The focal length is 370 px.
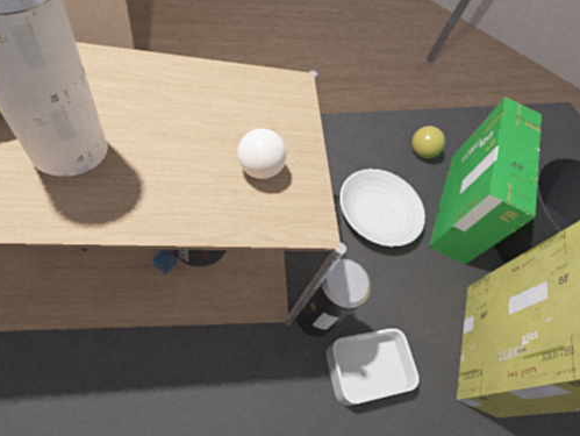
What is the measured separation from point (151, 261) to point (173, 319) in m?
0.082

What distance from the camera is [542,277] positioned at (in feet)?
1.365

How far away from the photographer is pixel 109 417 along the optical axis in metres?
0.400

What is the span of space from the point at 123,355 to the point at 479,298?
467mm

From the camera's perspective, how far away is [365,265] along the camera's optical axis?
551 millimetres

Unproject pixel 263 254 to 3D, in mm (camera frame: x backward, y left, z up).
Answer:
(-521, 37, -49)

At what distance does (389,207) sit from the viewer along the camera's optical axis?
0.610m

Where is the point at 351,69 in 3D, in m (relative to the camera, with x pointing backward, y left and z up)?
(-2.082, -0.346, 0.838)

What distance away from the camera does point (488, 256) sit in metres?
0.605

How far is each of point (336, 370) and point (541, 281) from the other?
0.834 feet

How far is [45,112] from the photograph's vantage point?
0.227m

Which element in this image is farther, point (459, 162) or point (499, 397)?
point (459, 162)

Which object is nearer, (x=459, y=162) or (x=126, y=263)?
(x=126, y=263)

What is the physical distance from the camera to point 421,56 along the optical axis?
90.23 inches

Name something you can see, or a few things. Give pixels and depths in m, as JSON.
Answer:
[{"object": "box", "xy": [560, 329], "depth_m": 0.360}, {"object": "can", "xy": [22, 52], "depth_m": 0.194}, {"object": "ball", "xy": [428, 142], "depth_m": 0.646}]

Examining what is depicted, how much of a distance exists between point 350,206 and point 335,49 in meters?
1.833

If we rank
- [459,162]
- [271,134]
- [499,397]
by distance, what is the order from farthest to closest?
[459,162], [499,397], [271,134]

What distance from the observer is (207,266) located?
496 millimetres
